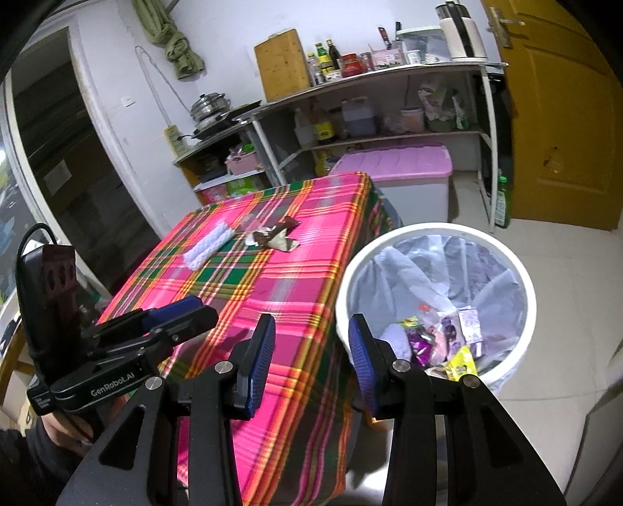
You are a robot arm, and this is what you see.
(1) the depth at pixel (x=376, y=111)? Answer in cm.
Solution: 107.0 cm
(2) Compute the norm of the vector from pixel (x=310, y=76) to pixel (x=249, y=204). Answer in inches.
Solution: 40.6 in
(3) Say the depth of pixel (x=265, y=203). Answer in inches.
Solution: 20.4 in
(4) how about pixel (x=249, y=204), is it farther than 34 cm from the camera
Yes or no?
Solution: yes
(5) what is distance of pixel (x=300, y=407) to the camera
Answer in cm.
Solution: 18.4 cm
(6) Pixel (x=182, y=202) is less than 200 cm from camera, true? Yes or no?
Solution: yes
